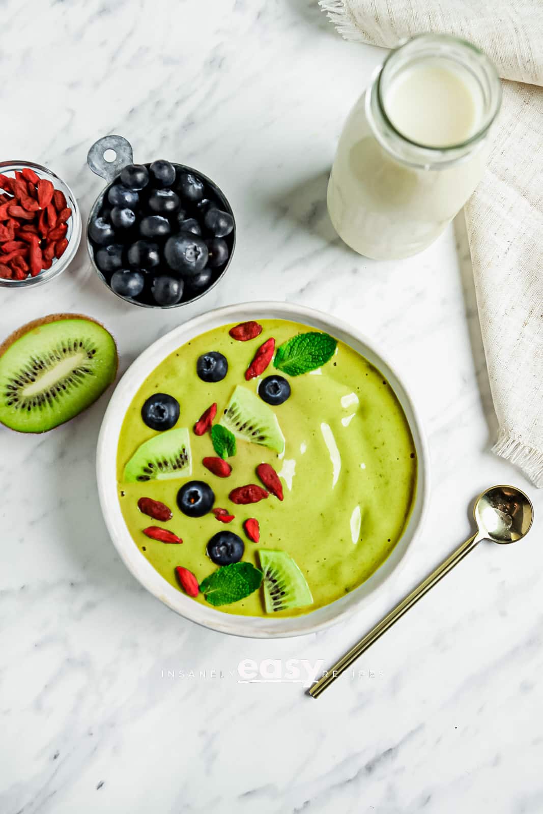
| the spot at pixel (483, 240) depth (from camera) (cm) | 48.8 |
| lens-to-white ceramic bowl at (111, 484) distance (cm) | 45.5 |
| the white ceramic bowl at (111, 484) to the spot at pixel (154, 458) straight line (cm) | 2.2 |
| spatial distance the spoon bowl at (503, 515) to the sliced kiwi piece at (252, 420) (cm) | 13.3 |
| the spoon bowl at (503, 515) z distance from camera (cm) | 49.6 |
